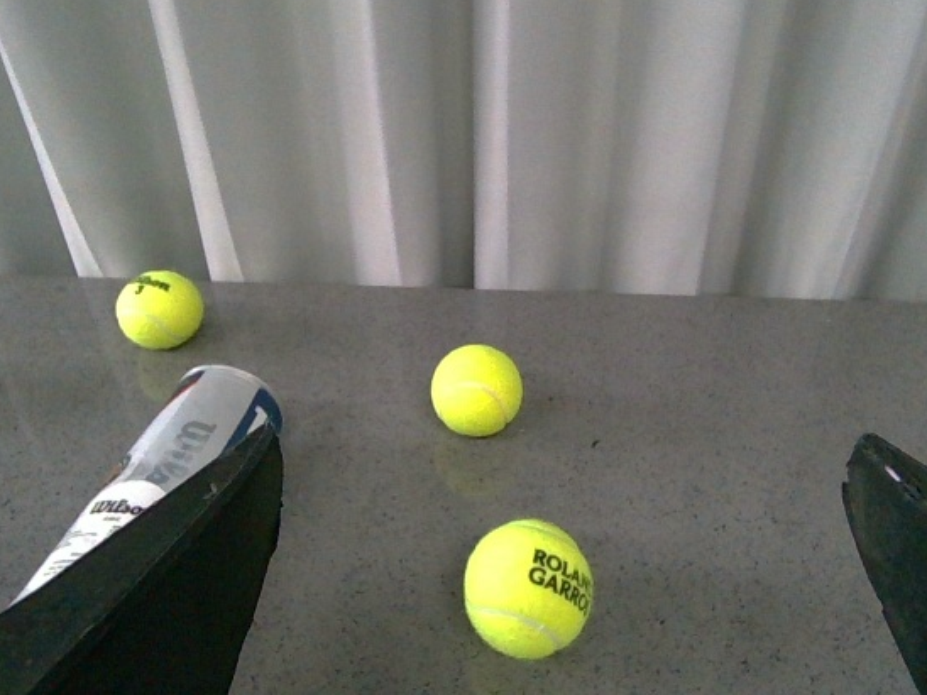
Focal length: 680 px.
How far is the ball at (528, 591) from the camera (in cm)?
33.0
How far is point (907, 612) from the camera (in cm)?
8.6
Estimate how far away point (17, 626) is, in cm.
6.2
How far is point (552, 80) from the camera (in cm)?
61.1
